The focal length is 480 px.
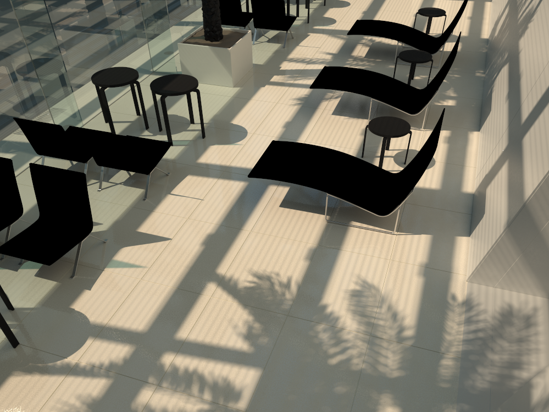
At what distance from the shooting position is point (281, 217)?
19.4ft

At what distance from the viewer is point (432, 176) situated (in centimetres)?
661

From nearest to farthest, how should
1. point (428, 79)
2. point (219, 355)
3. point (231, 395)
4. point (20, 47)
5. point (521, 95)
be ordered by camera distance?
point (231, 395) < point (219, 355) < point (521, 95) < point (20, 47) < point (428, 79)

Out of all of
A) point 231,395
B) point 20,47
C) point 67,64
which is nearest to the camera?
point 231,395

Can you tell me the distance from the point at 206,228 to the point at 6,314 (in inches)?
90.8

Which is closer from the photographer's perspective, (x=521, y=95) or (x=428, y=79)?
(x=521, y=95)

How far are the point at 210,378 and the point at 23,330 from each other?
6.40 feet

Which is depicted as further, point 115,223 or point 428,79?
point 428,79

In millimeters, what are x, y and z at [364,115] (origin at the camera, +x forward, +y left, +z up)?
(8119, -1441, 1415)

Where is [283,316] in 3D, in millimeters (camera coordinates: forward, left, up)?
(4586, -92, -1072)

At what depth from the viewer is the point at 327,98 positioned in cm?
866

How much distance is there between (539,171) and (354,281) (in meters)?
1.94

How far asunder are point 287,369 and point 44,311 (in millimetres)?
2523

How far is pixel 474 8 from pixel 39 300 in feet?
39.8

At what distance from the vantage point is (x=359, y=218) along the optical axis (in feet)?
19.3

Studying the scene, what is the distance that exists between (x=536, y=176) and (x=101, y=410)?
424 centimetres

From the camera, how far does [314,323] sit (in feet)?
14.8

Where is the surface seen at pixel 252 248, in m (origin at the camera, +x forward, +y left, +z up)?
(5.44, 0.25, -0.48)

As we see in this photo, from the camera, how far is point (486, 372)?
13.2ft

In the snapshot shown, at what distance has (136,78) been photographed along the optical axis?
7.46 m

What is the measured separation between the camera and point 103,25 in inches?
322

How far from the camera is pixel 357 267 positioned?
5162 millimetres

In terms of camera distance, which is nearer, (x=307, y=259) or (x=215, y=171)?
(x=307, y=259)
